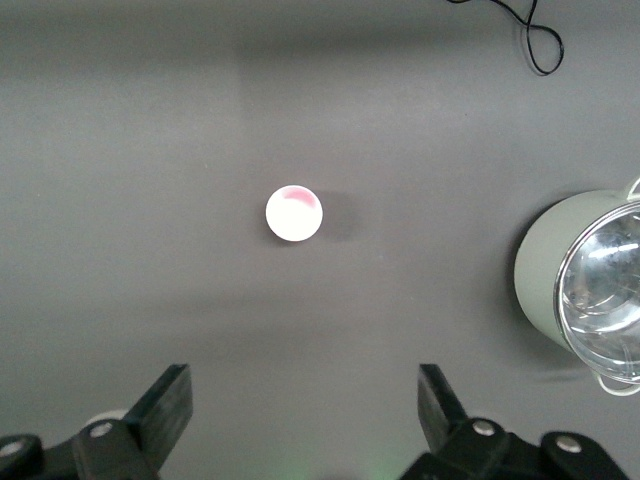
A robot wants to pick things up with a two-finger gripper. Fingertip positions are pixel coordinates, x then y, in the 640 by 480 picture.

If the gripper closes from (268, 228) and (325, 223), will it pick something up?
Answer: Yes

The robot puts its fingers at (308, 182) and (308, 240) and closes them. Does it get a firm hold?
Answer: Yes

